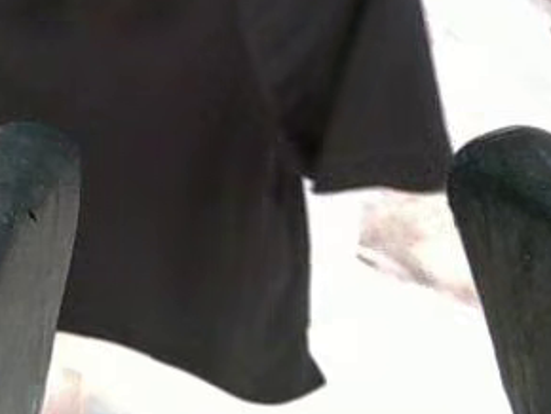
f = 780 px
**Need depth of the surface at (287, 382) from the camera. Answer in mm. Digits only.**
694

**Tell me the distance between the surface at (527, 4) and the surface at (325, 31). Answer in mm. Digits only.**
1023

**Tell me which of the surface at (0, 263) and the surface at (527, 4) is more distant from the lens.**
surface at (527, 4)

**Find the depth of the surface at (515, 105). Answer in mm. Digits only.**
1132

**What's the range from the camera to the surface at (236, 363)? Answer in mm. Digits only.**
649

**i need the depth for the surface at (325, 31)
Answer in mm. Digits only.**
348

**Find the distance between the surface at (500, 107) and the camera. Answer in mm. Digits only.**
1129

